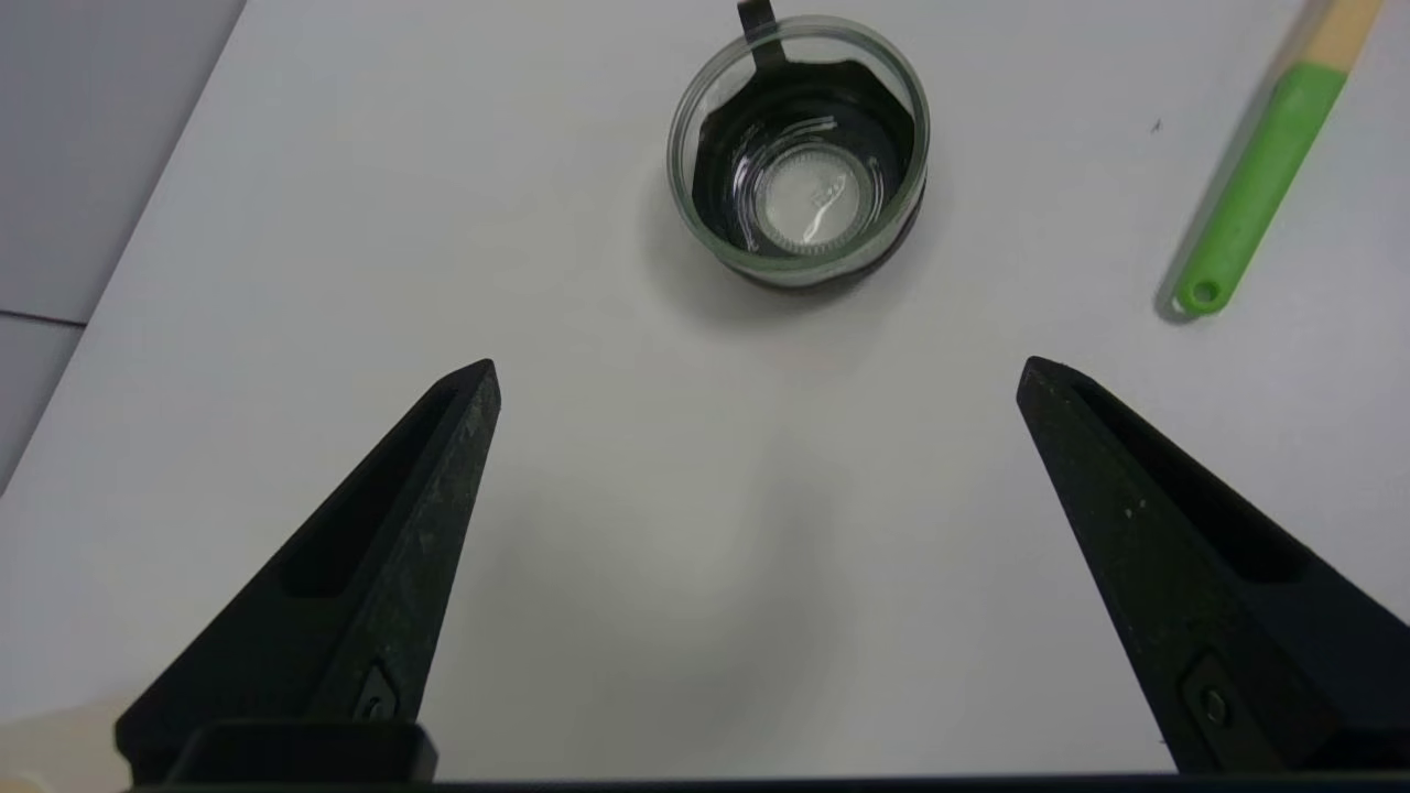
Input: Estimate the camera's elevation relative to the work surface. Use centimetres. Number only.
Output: 24.9
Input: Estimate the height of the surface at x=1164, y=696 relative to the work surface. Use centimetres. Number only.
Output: 14.7
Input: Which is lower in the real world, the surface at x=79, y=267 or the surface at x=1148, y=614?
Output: surface at x=79, y=267
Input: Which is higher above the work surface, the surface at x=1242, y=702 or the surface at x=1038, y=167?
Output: surface at x=1242, y=702
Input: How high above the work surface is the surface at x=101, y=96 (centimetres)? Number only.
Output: 3.8
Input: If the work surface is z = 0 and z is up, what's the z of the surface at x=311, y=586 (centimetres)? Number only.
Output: 18.6
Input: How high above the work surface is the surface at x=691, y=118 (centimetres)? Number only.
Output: 4.9
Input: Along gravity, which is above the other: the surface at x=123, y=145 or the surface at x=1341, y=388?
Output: surface at x=123, y=145
